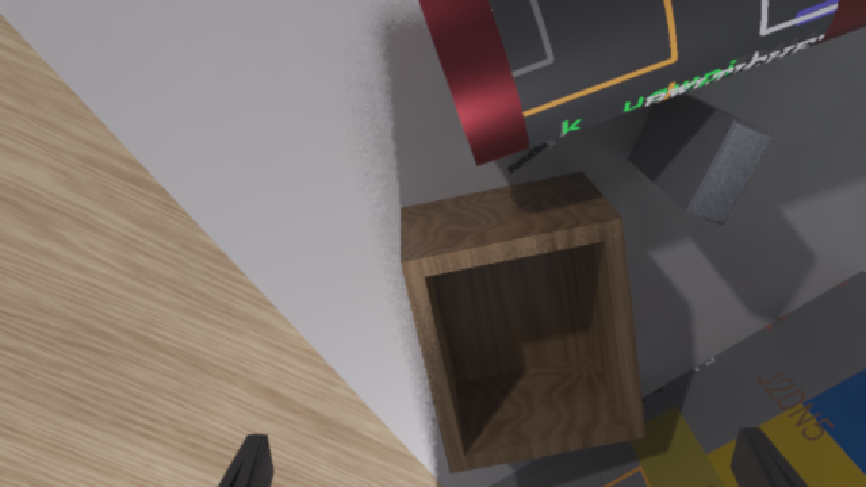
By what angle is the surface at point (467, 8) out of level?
20°
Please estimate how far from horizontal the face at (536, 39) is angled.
2°
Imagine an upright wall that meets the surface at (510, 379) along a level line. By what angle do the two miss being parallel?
1°
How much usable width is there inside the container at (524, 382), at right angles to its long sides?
52 mm
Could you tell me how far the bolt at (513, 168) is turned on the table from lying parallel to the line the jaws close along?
37°
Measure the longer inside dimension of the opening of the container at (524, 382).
63 mm
